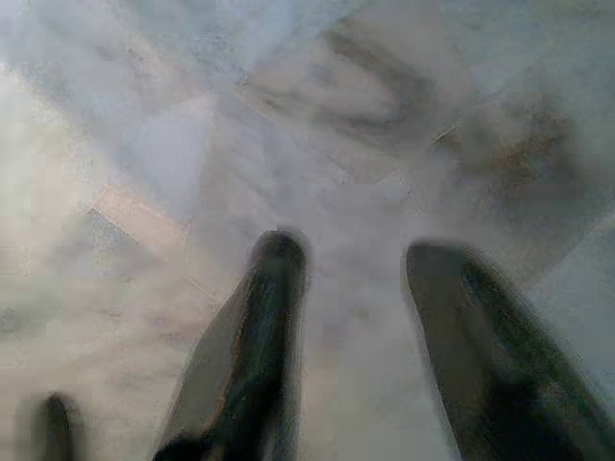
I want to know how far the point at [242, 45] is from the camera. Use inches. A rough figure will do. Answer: Approx. 29 inches
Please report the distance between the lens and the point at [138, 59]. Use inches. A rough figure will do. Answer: Approx. 28 inches
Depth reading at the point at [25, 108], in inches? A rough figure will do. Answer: Approx. 27 inches
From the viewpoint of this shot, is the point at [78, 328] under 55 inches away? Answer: Yes
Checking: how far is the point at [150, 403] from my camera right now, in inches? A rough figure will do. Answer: Approx. 25 inches
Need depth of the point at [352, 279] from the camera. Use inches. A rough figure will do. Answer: Approx. 27 inches
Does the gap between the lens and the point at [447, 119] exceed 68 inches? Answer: No
